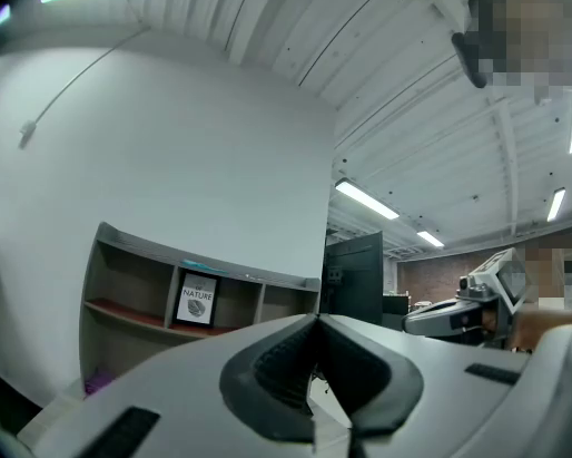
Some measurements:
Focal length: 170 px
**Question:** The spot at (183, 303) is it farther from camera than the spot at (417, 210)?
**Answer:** Nope

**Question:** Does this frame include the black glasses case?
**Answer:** Nope

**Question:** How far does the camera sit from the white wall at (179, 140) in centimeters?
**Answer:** 73.2

